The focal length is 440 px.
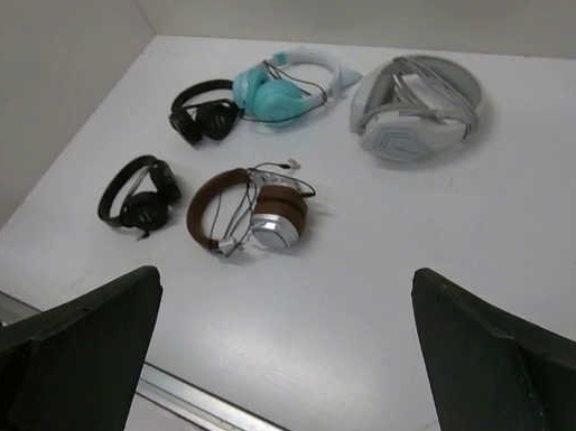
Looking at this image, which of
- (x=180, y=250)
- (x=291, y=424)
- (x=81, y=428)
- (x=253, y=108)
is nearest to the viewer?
(x=81, y=428)

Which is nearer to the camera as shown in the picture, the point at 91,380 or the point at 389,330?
the point at 91,380

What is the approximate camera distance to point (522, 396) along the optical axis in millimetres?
73

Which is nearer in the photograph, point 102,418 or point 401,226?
point 102,418

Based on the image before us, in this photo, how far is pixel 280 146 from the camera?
792 mm

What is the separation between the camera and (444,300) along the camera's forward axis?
0.115 meters

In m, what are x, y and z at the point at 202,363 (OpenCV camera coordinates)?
(-0.119, 0.206, 0.612)

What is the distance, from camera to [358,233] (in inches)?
25.65

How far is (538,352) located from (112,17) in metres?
1.111

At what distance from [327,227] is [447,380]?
560 mm

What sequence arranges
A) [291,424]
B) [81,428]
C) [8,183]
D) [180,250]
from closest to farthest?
[81,428] → [291,424] → [180,250] → [8,183]

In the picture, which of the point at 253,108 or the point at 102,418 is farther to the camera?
the point at 253,108

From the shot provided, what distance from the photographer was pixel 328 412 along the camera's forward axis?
0.531m

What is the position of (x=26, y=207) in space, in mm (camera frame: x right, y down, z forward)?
(-528, -16, 897)

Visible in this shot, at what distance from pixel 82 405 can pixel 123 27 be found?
1090mm

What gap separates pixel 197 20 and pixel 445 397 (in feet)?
3.479

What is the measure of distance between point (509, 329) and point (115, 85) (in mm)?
1104

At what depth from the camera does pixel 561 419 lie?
0.204 ft

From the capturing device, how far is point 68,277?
0.767 meters

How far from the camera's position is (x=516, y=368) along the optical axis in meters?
0.076

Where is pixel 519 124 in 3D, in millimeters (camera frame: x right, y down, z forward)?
(361, -142, 673)

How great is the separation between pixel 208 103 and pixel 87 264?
0.358m

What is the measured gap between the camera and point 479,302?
10.6cm
